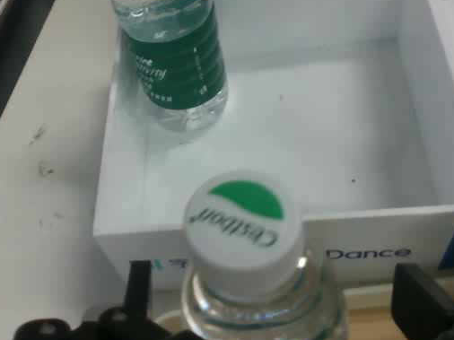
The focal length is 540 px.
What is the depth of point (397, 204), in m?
0.34
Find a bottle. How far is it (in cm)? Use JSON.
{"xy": [162, 3], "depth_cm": 30.8}
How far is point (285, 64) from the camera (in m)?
0.42
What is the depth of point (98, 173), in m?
0.40
